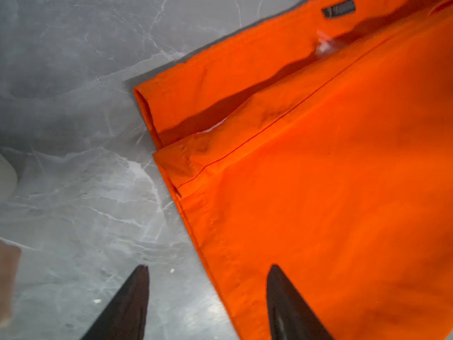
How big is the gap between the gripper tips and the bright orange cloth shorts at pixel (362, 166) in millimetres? approximately 203 millimetres
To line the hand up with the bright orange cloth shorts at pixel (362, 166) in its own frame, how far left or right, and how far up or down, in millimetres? right 152 millimetres; down 30 millimetres
